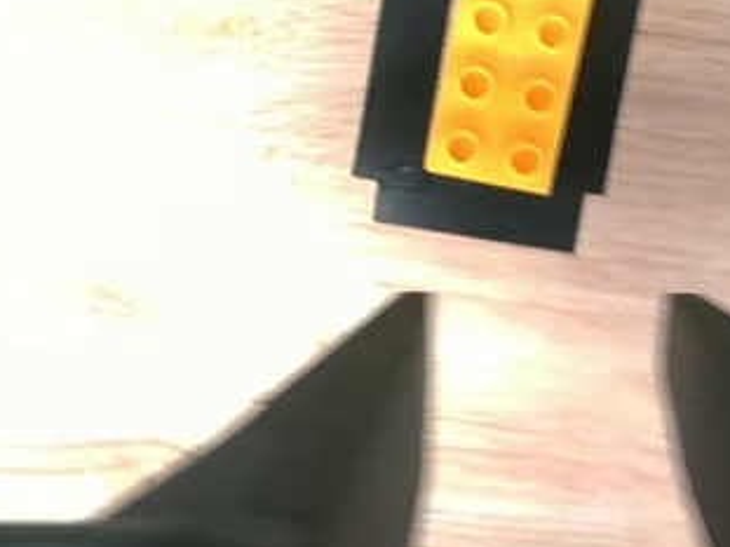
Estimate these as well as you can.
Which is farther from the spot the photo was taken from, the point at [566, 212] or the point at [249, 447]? the point at [566, 212]
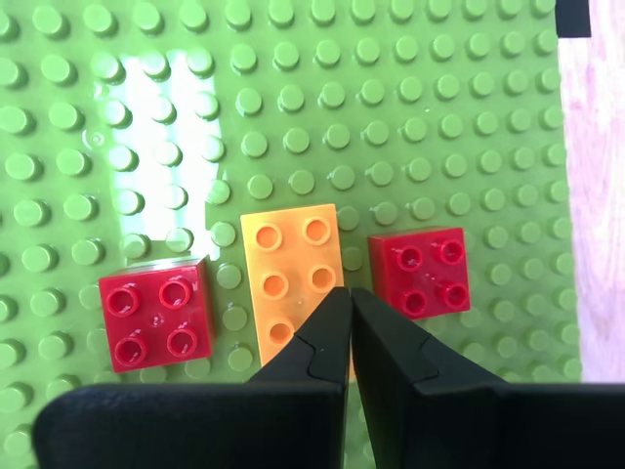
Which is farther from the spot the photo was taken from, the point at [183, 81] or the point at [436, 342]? the point at [183, 81]
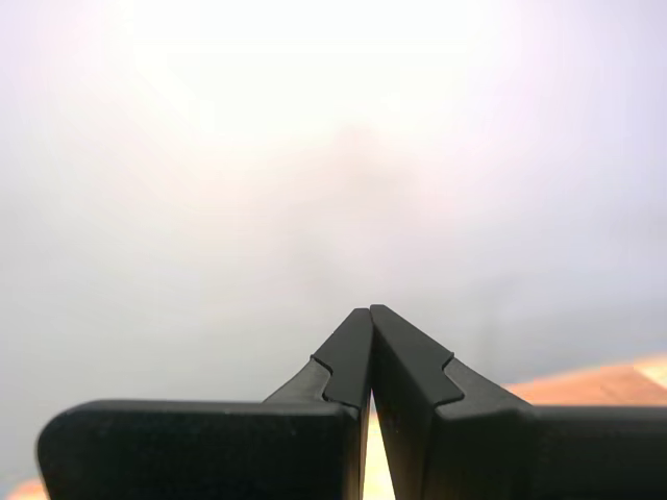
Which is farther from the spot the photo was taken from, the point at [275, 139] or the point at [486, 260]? the point at [486, 260]
